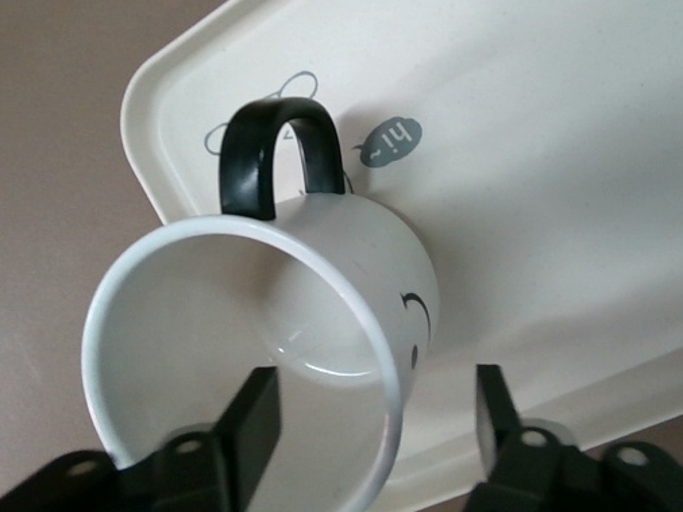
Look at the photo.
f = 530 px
Could you tell me the side and height adjustment to line the gripper up with the cup?
A) left: 6.9 centimeters, up: 1.0 centimeters
B) right: 6.9 centimeters, up: 1.0 centimeters

A

Wrist camera view: which way, up or down, to aim the gripper at the tray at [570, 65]?
A) down
B) up

B

i need the depth for the tray
A) 11.7 centimeters
B) 19.1 centimeters

B

How far ahead of your fingertips is the cup, counting only the way the gripper faces?

0.7 centimeters

Is the tray positioned to the left or right of the gripper in this frame?
A) right
B) left

A

